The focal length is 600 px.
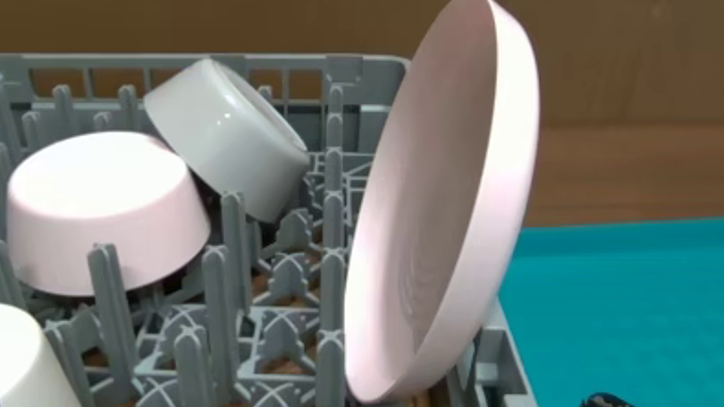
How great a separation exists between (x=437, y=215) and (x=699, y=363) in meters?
0.17

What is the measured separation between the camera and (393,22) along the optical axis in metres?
0.57

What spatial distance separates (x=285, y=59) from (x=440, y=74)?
20.4cm

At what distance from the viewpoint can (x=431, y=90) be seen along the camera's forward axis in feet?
1.04

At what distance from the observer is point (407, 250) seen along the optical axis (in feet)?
1.03

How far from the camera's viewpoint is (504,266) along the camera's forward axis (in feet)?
0.63

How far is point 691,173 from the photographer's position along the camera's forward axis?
1.819ft

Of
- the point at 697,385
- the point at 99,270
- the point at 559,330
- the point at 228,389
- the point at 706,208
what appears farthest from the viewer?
the point at 706,208

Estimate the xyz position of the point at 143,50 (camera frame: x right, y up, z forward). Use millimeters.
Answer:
(-211, 148, 555)

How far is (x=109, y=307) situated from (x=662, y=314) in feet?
1.04

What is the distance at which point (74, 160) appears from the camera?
0.32m

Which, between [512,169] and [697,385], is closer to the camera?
[512,169]

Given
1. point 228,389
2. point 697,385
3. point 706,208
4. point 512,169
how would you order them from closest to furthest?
point 512,169 → point 228,389 → point 697,385 → point 706,208

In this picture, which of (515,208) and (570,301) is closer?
(515,208)

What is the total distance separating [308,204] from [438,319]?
0.854ft

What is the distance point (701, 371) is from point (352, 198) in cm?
24.0

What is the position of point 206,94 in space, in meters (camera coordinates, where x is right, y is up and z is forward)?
(-0.091, 0.063, 0.338)

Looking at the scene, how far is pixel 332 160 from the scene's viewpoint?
0.41 meters

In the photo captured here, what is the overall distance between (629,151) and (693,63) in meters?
0.12

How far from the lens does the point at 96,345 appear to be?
312 mm

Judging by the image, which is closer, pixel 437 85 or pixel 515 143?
pixel 515 143

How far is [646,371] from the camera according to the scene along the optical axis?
0.34 m

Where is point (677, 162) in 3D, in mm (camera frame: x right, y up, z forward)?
(282, 37, 572)
